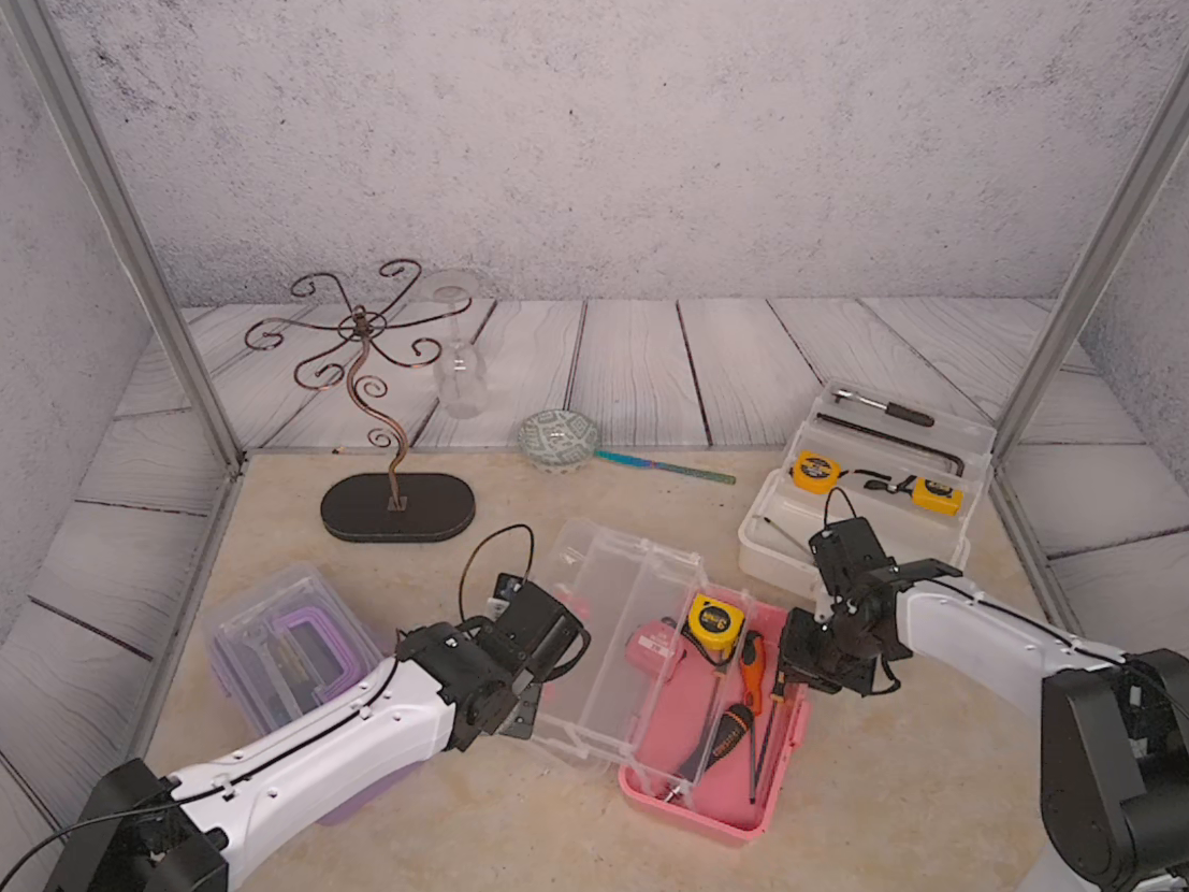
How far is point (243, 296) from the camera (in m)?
1.064
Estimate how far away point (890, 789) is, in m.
0.897
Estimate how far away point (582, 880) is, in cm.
83.9
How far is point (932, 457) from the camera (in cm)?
106.8
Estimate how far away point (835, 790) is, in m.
0.899
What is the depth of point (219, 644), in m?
0.939
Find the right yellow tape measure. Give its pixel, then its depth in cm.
(951, 504), 103.9 cm
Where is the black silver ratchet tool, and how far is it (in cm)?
(839, 393), 113.8 cm
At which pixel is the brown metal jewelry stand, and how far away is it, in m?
(397, 506), 1.144 m
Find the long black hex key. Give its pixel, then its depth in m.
(959, 462), 1.062 m
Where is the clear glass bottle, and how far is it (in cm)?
(462, 377), 107.0 cm
